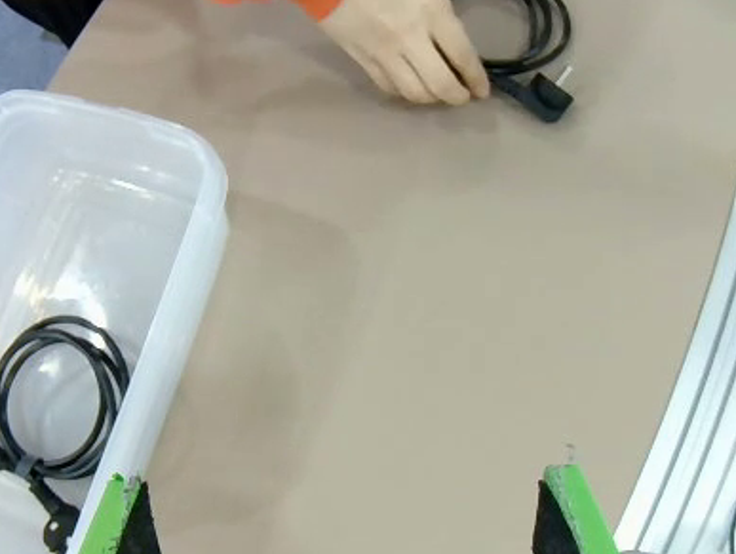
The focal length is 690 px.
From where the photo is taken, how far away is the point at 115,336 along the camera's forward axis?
0.513 m

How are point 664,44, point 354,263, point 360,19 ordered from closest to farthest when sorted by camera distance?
point 360,19, point 354,263, point 664,44

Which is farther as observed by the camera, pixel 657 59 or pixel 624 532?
pixel 624 532

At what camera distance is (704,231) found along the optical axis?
517 mm

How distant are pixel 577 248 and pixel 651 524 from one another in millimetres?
293

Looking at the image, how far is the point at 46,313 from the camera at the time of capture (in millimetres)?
519

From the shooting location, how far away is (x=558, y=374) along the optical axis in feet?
1.628

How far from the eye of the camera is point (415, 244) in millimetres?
526

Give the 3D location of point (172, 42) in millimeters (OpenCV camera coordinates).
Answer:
(-176, -214, 585)

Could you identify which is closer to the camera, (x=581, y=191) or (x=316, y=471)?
(x=316, y=471)

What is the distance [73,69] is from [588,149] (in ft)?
1.529

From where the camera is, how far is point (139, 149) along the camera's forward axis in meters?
0.470

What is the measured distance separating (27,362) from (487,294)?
368 millimetres

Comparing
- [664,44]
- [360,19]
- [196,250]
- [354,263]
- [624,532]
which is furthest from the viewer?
[624,532]

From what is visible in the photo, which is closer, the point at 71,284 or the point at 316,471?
the point at 316,471

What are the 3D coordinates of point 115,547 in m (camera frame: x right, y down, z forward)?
(-0.045, 0.048, 0.111)

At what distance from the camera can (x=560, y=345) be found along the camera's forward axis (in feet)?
1.644

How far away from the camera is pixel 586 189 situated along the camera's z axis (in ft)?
1.737

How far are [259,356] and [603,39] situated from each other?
40.0 cm

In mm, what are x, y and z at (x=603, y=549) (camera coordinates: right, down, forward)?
(41, 46, 107)

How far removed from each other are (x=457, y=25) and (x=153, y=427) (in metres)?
0.367

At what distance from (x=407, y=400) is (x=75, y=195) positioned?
0.322m

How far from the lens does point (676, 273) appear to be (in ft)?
1.672
